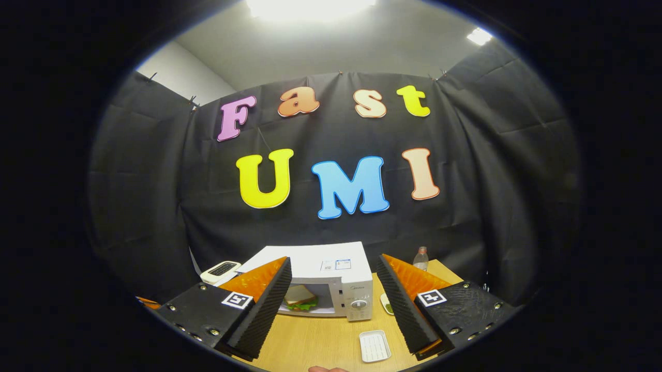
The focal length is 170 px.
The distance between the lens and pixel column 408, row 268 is 4.4 inches.
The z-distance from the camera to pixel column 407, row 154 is 30.0 inches.
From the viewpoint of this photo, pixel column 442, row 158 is 29.6 inches away.
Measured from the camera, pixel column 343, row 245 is 23.5 inches away.
